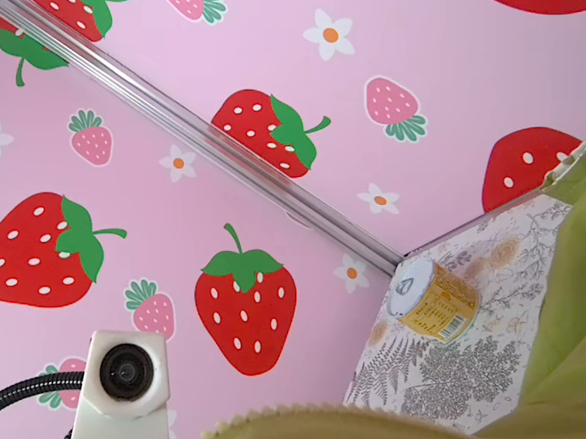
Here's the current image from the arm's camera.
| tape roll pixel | tape roll not found |
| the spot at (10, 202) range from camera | 69 cm |
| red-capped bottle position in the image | can't see any red-capped bottle |
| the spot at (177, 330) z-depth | 73 cm |
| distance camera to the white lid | 61 cm |
